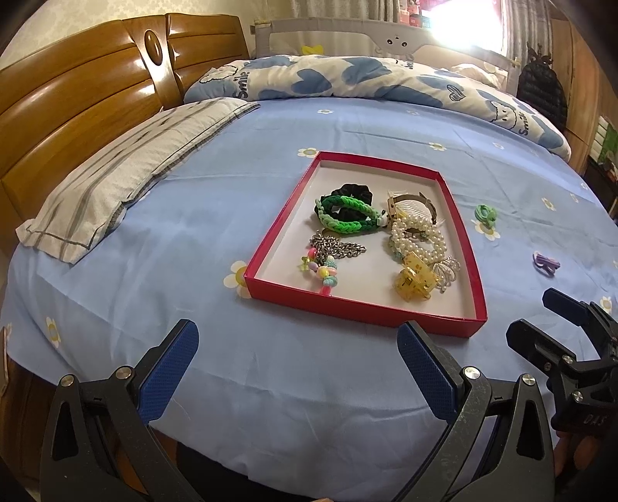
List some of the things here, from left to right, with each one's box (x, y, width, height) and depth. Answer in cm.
- blue white blanket: [185, 55, 386, 106]; 71.3 cm
- red box lid: [244, 152, 243, 185]; 19.5 cm
- colorful beaded bracelet: [303, 248, 35, 48]; 19.8 cm
- silver metal chain: [309, 231, 58, 35]; 24.0 cm
- black scrunchie: [314, 183, 58, 39]; 29.1 cm
- green braided bracelet: [315, 195, 73, 39]; 26.2 cm
- pearl bracelet: [390, 215, 57, 50]; 22.8 cm
- yellow hair claw clip: [394, 253, 43, 49]; 18.8 cm
- green braided bracelet: [475, 204, 22, 25]; 27.5 cm

